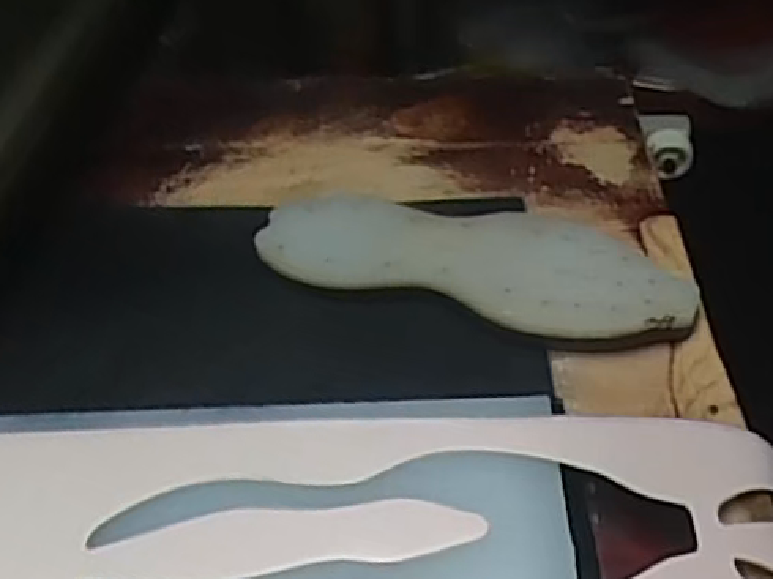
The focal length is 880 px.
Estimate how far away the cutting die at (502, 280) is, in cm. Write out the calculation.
Edge pixels: (269, 214), (700, 311)
True size ≈ 30.1 cm
Apparent size = sqrt((700 - 269)^2 + (311 - 214)^2) = 442 px
Depth = focal length * true size / apparent size = 880 * 30.1 / 442 = 59.9 cm
